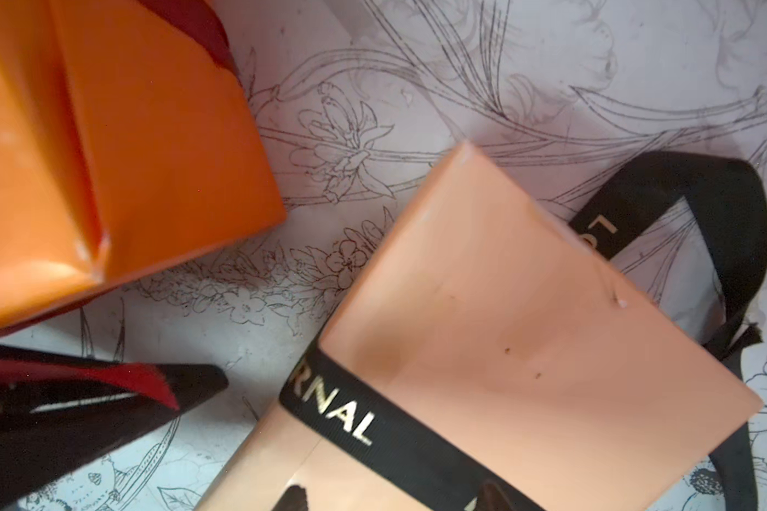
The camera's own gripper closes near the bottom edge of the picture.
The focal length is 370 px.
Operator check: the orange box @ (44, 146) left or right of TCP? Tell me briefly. My answer: left.
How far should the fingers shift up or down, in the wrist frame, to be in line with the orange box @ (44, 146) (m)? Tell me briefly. Moving 0.081 meters up aligns it.
